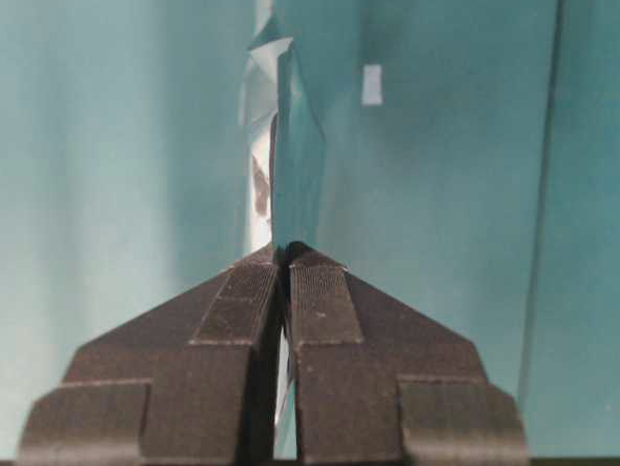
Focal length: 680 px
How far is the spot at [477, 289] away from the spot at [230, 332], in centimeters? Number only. 27.9
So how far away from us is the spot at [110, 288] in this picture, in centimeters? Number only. 34.9
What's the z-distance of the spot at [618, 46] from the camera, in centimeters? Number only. 31.8
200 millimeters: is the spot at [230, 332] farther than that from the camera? No
